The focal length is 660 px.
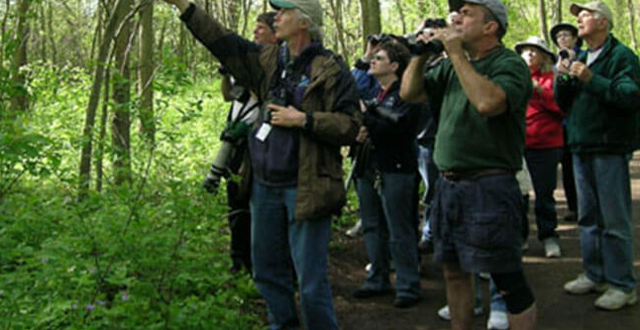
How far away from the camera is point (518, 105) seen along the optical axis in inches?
133

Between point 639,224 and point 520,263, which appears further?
point 639,224

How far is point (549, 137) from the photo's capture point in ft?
21.5

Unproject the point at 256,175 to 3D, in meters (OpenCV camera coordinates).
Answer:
(-0.39, 0.07, 3.96)

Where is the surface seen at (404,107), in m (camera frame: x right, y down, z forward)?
(0.66, -0.45, 5.18)

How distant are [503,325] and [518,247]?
1.32m

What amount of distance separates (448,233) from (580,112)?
1.99 m

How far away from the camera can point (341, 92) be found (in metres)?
3.86

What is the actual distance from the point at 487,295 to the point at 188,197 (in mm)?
2723

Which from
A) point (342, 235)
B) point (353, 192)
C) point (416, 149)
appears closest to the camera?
point (416, 149)

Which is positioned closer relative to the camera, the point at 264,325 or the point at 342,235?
the point at 264,325

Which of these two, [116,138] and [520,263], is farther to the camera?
[116,138]

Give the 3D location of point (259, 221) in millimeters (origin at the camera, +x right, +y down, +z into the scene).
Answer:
(-368, 339, 3974)

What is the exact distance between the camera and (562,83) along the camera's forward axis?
16.3ft

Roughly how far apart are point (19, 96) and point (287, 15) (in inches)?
81.6

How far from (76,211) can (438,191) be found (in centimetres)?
233

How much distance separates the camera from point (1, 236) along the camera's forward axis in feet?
15.6

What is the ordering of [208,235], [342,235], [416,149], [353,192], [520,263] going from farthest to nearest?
[353,192]
[342,235]
[416,149]
[208,235]
[520,263]

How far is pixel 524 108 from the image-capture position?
138 inches

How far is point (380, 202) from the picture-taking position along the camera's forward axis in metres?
5.59

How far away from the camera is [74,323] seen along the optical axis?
3.41 metres

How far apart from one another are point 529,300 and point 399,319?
1.65m

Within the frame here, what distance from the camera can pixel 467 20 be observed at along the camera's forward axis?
11.6 feet
